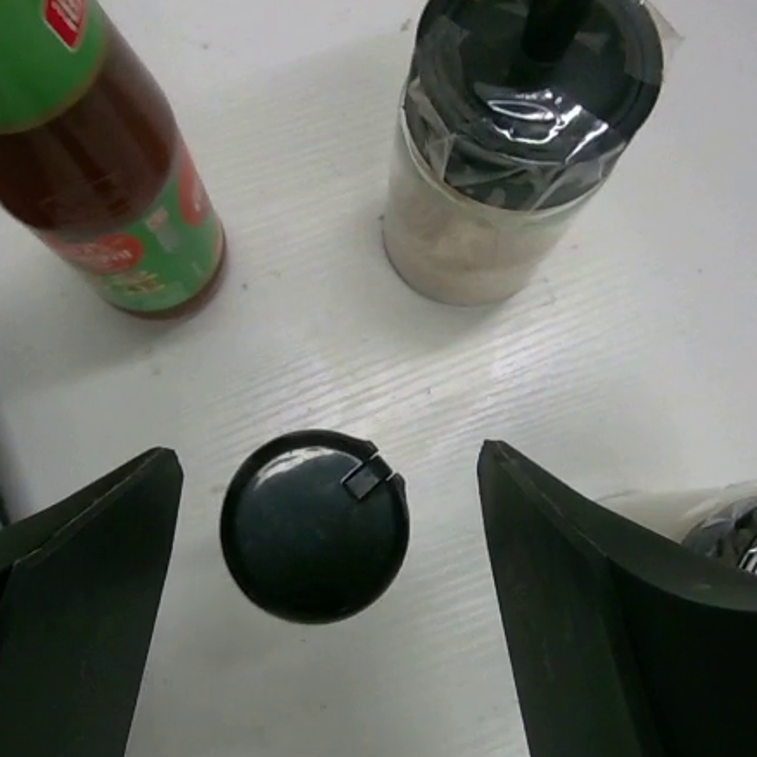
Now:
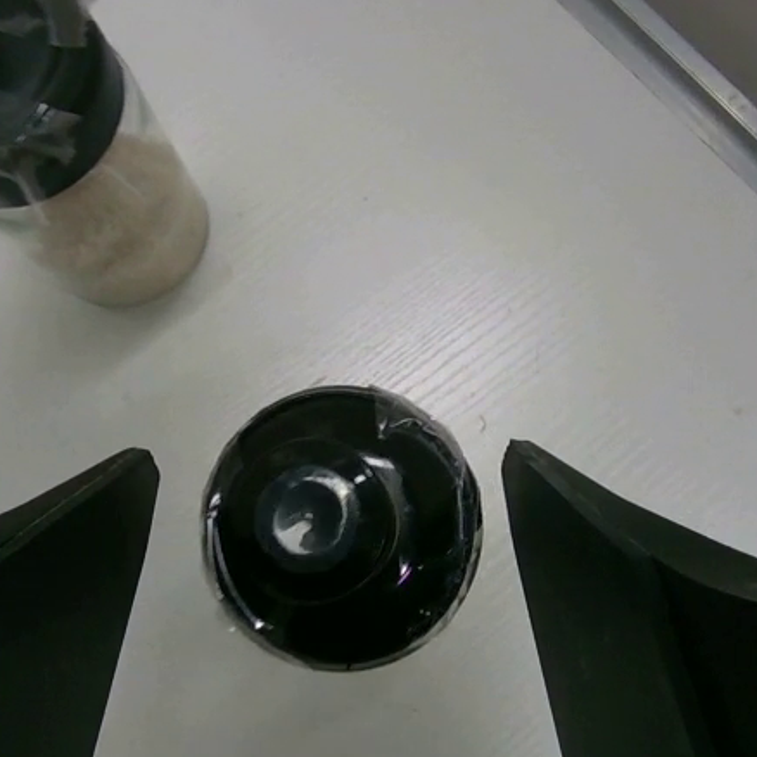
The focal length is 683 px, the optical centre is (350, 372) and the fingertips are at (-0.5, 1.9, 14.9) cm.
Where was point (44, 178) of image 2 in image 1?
[552, 196]
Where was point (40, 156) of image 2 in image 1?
[574, 176]
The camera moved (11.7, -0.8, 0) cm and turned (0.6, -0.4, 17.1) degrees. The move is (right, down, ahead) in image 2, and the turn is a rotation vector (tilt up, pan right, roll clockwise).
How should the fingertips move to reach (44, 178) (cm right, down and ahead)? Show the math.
Match in image 1: (552, 196)
Lens distortion: small
With the camera's turn undone = (552, 196) rotated by (-0.6, 0.4, -17.1) degrees = (497, 151)
Shift in x = 497 - 44 = 453 px
Pixels from centre = 497 - 350 = 147 px
Depth = (focal length * move right - pixels from centre * move ahead) / shift = (683 * 11.7 - 147 * 0) / 453 = (7991.1 - 0) / 453 = 7991.1 / 453 = 17.6 cm
Right of the camera = (x - centre x) * depth / focal length = (44 - 350) * 17.6 / 683 = -7.9 cm
Down from the camera = (y - centre y) * depth / focal length = (178 - 372) * 17.6 / 683 = -5.0 cm
Offset = (right, down, depth) - fingertips = (-7.9, -5.0, 17.6) - (-0.5, 1.9, 14.9) = (-7.4, -6.9, 2.7) cm
Between the fingers? no
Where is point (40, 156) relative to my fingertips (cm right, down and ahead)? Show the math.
Match in image 1: (574, 176)
Lens distortion: small
With the camera's turn undone = (574, 176) rotated by (-0.6, 0.4, -17.1) degrees = (512, 125)
Shift in x = 512 - 40 = 472 px
Pixels from centre = 512 - 350 = 162 px
Depth = (focal length * move right - pixels from centre * move ahead) / shift = (683 * 11.7 - 162 * 0) / 472 = (7991.1 - 0) / 472 = 7991.1 / 472 = 16.9 cm
Right of the camera = (x - centre x) * depth / focal length = (40 - 350) * 16.9 / 683 = -7.7 cm
Down from the camera = (y - centre y) * depth / focal length = (156 - 372) * 16.9 / 683 = -5.3 cm
Offset = (right, down, depth) - fingertips = (-7.7, -5.3, 16.9) - (-0.5, 1.9, 14.9) = (-7.2, -7.2, 2.0) cm
Between the fingers? no
